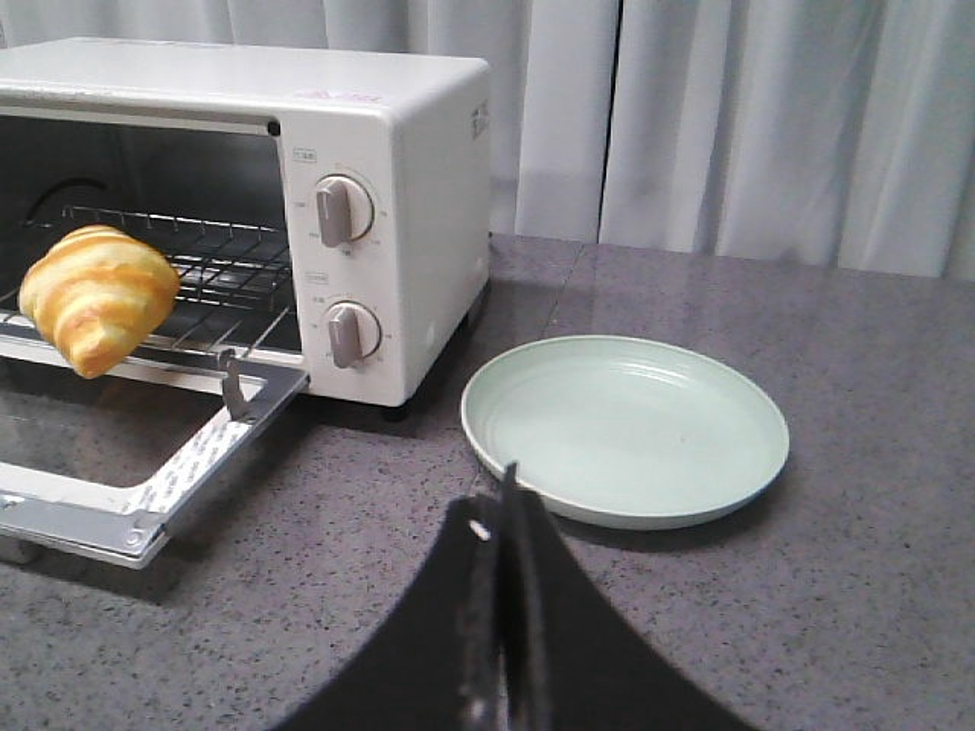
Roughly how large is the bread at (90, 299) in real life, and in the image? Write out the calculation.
True span: about 7.4 cm
Edges: (48, 340), (147, 246)
Span in the image = sqrt((147 - 48)^2 + (340 - 246)^2) = 137 px
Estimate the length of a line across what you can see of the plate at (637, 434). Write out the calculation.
True span: about 18.9 cm
Edges: (462, 415), (786, 451)
Span in the image = sqrt((786 - 462)^2 + (451 - 415)^2) = 326 px
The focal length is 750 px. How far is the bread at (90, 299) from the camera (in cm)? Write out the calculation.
Distance = focal length * true span / span in the image = 750 * 7.4 / 137 = 40.5 cm
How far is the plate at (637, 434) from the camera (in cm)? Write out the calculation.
Distance = focal length * true span / span in the image = 750 * 18.9 / 326 = 43.5 cm
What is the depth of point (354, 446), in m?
0.470
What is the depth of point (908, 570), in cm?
38.7
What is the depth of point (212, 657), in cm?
33.2
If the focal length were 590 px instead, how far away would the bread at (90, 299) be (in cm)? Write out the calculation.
Distance = focal length * true span / span in the image = 590 * 7.4 / 137 = 31.9 cm
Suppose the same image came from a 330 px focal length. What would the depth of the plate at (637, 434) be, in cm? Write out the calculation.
Distance = focal length * true span / span in the image = 330 * 18.9 / 326 = 19.1 cm
